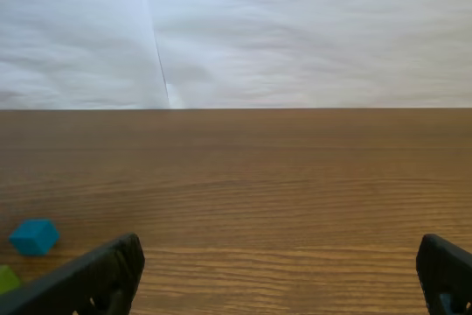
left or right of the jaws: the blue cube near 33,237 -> Left
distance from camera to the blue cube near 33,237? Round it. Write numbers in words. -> Twenty-nine centimetres
